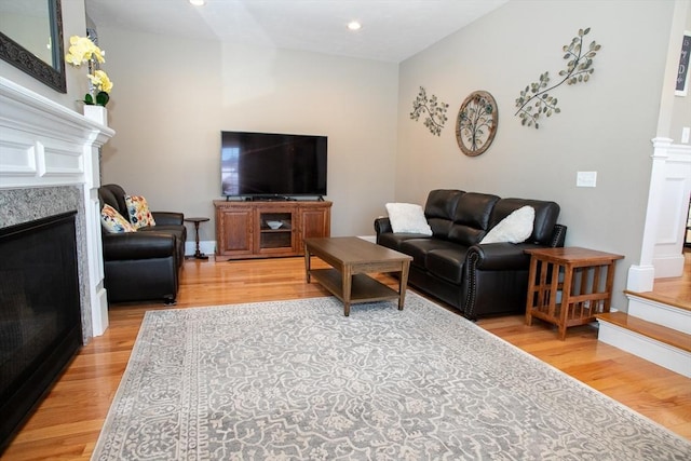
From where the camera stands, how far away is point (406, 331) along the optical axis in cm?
280

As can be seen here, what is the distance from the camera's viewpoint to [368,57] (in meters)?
5.78

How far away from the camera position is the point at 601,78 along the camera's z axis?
297cm

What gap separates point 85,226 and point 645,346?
3.69m

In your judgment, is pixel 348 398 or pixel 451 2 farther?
pixel 451 2

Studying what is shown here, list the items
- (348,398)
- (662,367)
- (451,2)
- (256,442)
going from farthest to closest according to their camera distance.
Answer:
(451,2) > (662,367) > (348,398) > (256,442)

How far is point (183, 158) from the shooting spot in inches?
202

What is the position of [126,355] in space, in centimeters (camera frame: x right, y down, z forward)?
(-134, 77, 238)

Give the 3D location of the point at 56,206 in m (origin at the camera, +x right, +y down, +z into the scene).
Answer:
(-1.59, -0.13, 2.14)

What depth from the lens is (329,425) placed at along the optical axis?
5.64ft

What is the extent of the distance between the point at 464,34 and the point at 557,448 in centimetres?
429

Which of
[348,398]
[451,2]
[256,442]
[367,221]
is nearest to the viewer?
[256,442]

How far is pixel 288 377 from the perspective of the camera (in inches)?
84.0

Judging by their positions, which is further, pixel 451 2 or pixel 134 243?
pixel 451 2

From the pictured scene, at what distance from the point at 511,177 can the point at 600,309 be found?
1.51m

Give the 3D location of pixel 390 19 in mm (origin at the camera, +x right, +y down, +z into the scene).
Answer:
(497, -2337, 4312)

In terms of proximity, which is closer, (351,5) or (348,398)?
(348,398)

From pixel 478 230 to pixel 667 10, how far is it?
6.73ft

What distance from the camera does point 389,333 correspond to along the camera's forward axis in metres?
2.78

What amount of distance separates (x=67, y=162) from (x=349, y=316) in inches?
83.9

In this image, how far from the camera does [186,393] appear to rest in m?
1.96

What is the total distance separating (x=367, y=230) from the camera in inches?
245

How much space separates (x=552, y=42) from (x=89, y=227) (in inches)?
155
